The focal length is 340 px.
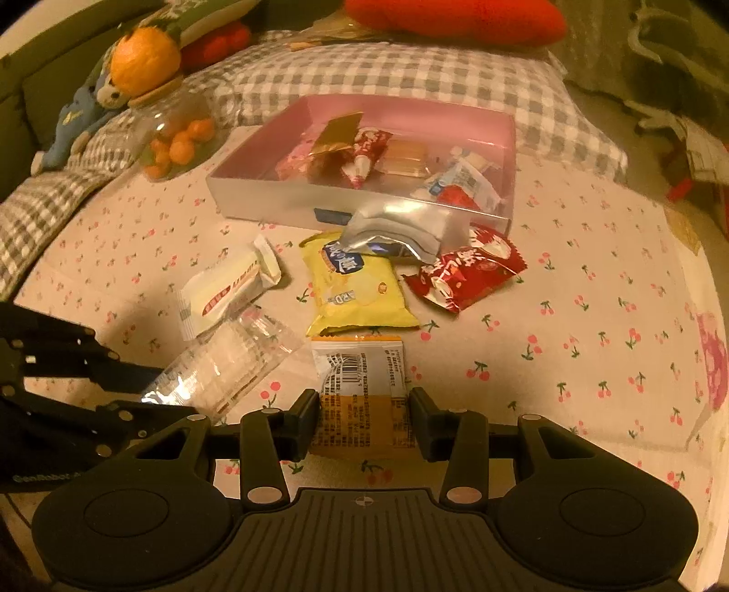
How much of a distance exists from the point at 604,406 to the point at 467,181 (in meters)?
0.186

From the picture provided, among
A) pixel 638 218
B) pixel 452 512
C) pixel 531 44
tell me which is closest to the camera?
pixel 452 512

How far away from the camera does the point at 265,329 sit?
0.203 meters

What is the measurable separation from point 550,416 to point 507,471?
48mm

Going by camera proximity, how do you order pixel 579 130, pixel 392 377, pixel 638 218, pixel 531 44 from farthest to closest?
pixel 531 44 → pixel 579 130 → pixel 638 218 → pixel 392 377

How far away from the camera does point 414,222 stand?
0.222 m

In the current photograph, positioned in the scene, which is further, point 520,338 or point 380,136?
point 380,136

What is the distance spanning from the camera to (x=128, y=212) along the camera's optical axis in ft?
1.122

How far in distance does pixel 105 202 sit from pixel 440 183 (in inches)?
17.97

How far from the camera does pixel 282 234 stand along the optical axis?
0.876 ft

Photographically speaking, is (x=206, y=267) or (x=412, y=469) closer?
(x=412, y=469)

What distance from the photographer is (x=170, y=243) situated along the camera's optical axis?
11.34 inches

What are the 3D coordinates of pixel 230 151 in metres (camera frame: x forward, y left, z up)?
(0.376, 0.173, 0.209)

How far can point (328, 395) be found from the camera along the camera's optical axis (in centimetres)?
13.4

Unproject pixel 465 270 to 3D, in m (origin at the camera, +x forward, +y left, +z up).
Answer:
(0.194, -0.059, 0.025)

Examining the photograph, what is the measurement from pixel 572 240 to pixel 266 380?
255 mm

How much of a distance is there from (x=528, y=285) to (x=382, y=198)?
0.382ft

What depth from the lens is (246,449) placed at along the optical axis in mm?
72

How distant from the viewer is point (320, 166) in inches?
11.25

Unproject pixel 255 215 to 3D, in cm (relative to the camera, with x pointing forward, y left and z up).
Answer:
(27.7, 9.6, 8.6)

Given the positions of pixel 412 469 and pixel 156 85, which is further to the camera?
pixel 156 85

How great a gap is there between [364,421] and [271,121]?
1.078 feet

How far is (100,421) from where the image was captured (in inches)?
4.30
